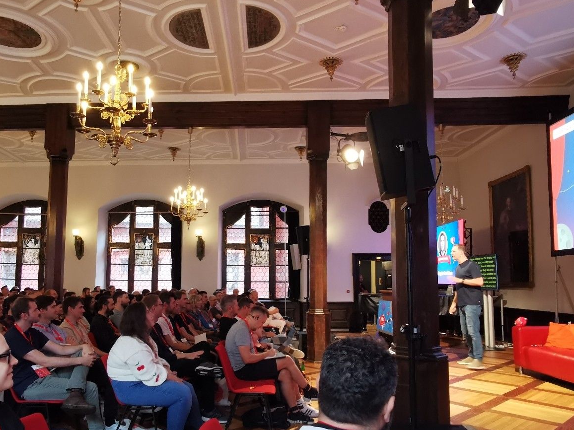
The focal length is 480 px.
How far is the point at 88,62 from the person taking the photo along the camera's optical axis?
654cm

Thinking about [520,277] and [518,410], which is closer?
[518,410]

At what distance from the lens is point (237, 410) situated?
4596 mm

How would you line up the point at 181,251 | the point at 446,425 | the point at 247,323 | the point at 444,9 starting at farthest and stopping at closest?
the point at 181,251 > the point at 444,9 > the point at 247,323 > the point at 446,425

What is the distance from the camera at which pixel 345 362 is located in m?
1.17

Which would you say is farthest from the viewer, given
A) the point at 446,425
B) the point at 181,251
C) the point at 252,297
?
the point at 181,251

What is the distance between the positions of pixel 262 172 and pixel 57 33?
677 centimetres

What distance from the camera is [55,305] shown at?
13.8ft

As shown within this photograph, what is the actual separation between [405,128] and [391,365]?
1731 millimetres

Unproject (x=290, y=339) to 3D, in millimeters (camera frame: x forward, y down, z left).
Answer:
(6208, 1634, -22)

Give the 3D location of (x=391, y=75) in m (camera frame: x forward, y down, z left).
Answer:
(3.29, -0.90, -0.66)

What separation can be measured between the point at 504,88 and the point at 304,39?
3.52 meters

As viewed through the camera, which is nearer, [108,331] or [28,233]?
[108,331]

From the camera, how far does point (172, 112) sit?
7841mm

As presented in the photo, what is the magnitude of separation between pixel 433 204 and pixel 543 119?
5.95 m

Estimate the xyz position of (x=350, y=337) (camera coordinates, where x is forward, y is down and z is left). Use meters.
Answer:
(1.18, 0.30, -0.15)

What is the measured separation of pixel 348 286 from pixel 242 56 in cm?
680

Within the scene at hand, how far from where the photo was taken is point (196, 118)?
786cm

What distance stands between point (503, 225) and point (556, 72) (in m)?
3.24

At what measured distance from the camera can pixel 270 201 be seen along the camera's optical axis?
12.5 metres

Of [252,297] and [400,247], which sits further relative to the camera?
[252,297]

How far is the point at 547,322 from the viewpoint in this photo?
8.22 m

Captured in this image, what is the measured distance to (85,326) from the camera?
506 cm
